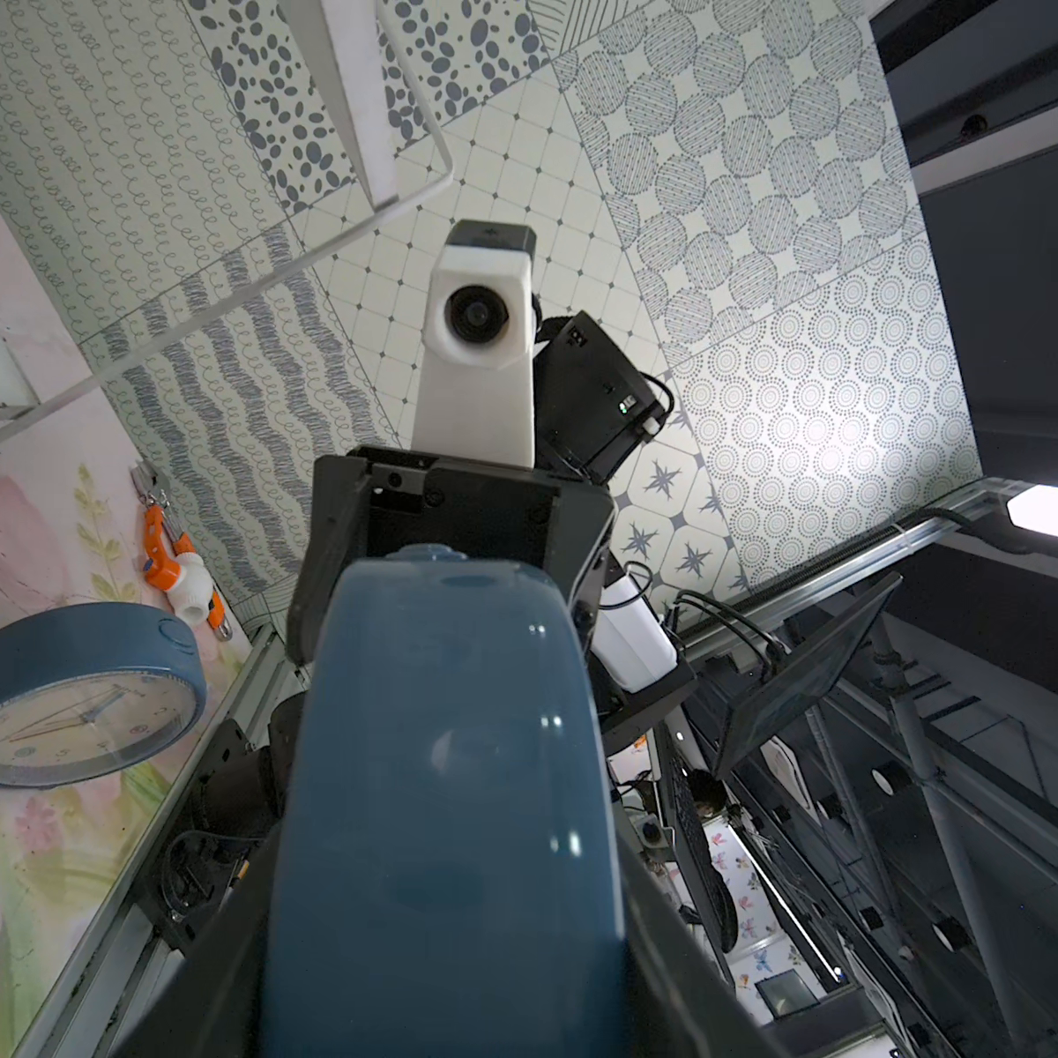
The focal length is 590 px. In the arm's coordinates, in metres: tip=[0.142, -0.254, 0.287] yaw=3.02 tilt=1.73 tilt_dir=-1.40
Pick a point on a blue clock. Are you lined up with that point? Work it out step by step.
Blue clock: at (79, 689)
Where the gripper would land if lowered vertically: left of the image
Error right in the image ≈ -0.040 m (measured in the arm's xy plane; from this camera angle, the point appears right of the landing spot)
Error up in the image ≈ 0.198 m
Image right, in the arm's axes = (cos(yaw), sin(yaw)) = (cos(3.02), sin(3.02)) = (-0.993, 0.121)
Image up, in the arm's axes = (-sin(yaw), cos(yaw)) = (-0.121, -0.993)
Move = error right * image right + error up * image up = -0.040 * (-0.993, 0.121) + 0.198 * (-0.121, -0.993) = (0.016, -0.201) m
Goal = tip + move = (0.142, -0.254) + (0.016, -0.201) = (0.158, -0.455) m
Distance to move = sqrt(0.016^2 + (-0.201)^2) = 0.202 m
Lined up (within 0.02 m)? 0.202 >= 0.02, so no
